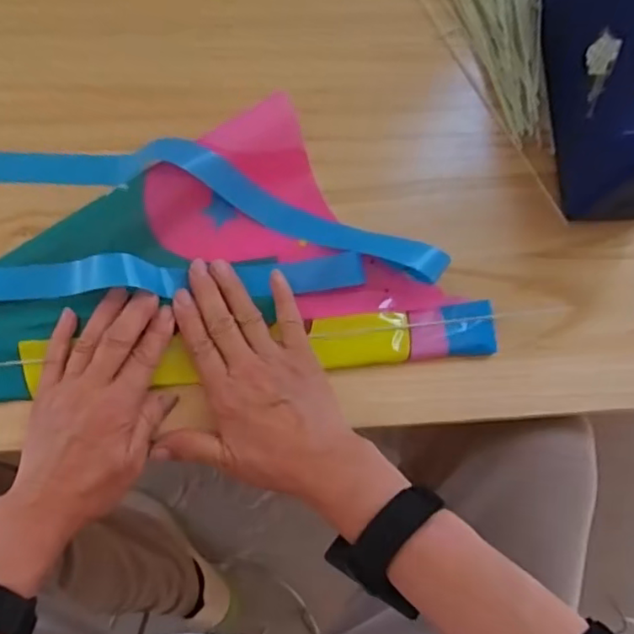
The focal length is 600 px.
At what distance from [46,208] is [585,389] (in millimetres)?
445

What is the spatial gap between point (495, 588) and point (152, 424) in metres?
0.237

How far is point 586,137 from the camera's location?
50.7 centimetres

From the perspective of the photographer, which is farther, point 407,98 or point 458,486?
point 407,98

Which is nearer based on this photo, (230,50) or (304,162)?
(304,162)

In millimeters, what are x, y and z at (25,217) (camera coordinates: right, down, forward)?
(-230, -77, 456)

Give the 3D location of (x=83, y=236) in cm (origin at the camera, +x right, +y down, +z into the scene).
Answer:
(-17.4, -5.9, 43.5)

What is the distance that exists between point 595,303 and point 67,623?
468 mm

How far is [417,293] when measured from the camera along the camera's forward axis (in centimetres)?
48.1

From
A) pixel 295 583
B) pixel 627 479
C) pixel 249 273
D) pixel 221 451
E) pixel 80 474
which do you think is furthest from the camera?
pixel 627 479

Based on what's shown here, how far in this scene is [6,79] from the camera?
49.2cm

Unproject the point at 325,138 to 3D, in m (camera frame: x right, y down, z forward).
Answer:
(0.002, -0.148, 0.548)

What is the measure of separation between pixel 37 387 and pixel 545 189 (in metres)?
0.423

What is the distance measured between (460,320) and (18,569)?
35.4 centimetres

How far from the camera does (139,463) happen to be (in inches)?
14.90

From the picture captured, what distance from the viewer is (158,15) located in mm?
517

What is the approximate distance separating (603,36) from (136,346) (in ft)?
1.295

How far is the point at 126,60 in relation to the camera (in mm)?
514

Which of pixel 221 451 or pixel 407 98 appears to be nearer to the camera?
pixel 221 451

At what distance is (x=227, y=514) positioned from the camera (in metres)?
0.888

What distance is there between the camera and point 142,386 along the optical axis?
1.308ft

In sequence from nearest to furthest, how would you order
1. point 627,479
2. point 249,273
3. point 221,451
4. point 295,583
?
point 221,451
point 249,273
point 295,583
point 627,479

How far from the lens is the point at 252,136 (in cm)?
46.9
